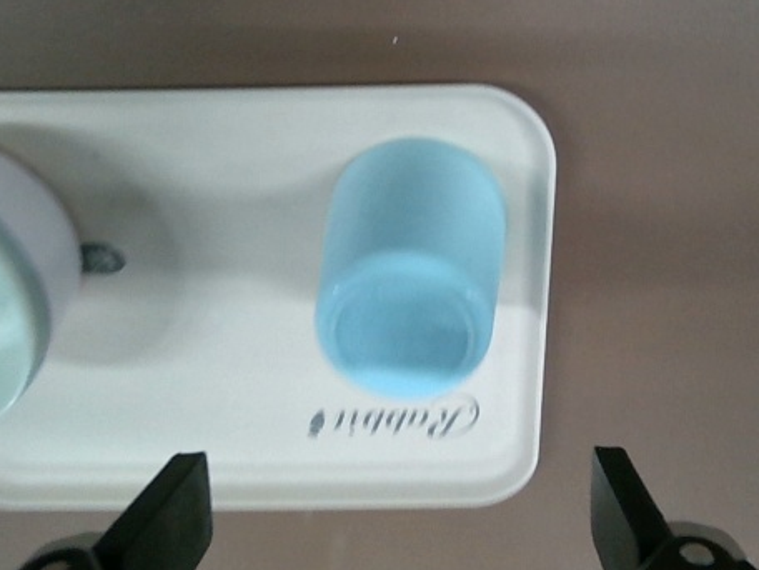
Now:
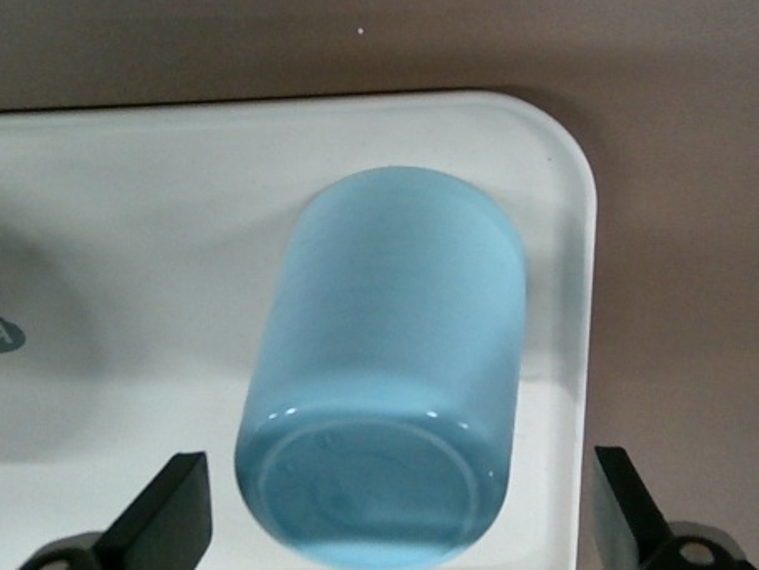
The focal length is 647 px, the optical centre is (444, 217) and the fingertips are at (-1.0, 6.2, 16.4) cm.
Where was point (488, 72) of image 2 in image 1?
[484, 69]
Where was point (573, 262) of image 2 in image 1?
[539, 211]
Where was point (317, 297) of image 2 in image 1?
[365, 215]
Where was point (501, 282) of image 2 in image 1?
[489, 215]
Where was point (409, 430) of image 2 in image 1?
[431, 286]
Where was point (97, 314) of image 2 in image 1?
[186, 244]
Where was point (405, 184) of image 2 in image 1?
[422, 148]
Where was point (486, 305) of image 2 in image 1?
[480, 225]
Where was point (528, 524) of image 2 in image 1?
[502, 426]
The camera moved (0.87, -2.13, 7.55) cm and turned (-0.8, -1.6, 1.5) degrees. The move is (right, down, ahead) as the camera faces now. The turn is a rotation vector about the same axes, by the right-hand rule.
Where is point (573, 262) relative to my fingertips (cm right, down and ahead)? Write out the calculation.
Match in image 1: (539, 211)
Lens distortion: small
Corrected for the turn = (539, 211) rotated by (0.8, 1.6, -1.5) degrees = (557, 199)
Parallax in y = 199 − 262 = -63 px
Pixels from centre = 199 − 217 = -18 px
Depth = (focal length × move down − pixels from centre × move ahead) ÷ parallax = (647 × (-2.13) − (-18) × 7.55) ÷ (-63) = (-1378.11 − (-135.9)) ÷ (-63) = -1242.21 ÷ (-63) = 19.7 cm
Right of the camera = (x − centre x) × depth ÷ focal length = (573 − 444) × 19.7 ÷ 647 = 3.9 cm
Down from the camera = (y − centre y) × depth ÷ focal length = (262 − 217) × 19.7 ÷ 647 = 1.4 cm
From the fingertips = (right, down, depth) − fingertips = (3.9, 1.4, 19.7) − (-1.0, 6.2, 16.4) = (4.9, -4.8, 3.3) cm
Would closing now pinch that exact spot? no
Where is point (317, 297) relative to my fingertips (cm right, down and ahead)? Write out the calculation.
Match in image 1: (365, 215)
Lens distortion: small
Corrected for the turn = (365, 215) rotated by (0.8, 1.6, -1.5) degrees = (383, 208)
Parallax in y = 208 − 297 = -89 px
Pixels from centre = 208 − 217 = -9 px
Depth = (focal length × move down − pixels from centre × move ahead) ÷ parallax = (647 × (-2.13) − (-9) × 7.55) ÷ (-89) = (-1378.11 − (-67.95)) ÷ (-89) = -1310.16 ÷ (-89) = 14.7 cm
Right of the camera = (x − centre x) × depth ÷ focal length = (317 − 444) × 14.7 ÷ 647 = -2.9 cm
Down from the camera = (y − centre y) × depth ÷ focal length = (297 − 217) × 14.7 ÷ 647 = 1.8 cm
From the fingertips = (right, down, depth) − fingertips = (-2.9, 1.8, 14.7) − (-1.0, 6.2, 16.4) = (-1.9, -4.4, -1.7) cm
Would closing now pinch that exact spot? no
